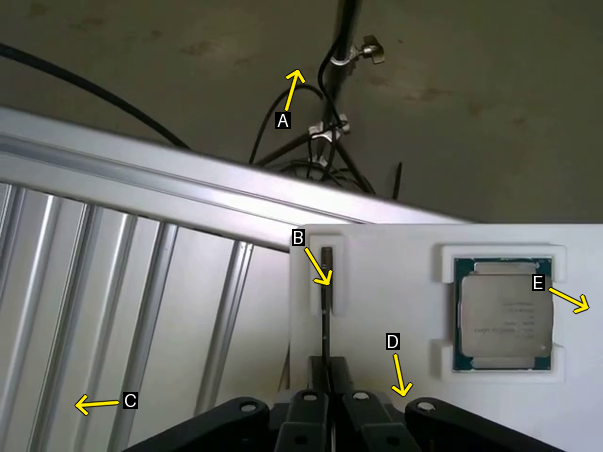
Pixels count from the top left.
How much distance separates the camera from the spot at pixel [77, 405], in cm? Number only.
19.1

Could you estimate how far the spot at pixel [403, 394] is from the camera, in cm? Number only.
18.0

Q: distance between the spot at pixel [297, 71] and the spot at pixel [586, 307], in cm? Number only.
100.3

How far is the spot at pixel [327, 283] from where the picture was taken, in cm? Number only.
17.8

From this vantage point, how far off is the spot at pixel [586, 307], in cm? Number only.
18.0

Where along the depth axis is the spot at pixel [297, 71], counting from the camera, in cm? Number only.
104.3

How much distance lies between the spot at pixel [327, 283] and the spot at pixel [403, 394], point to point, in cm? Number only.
6.6

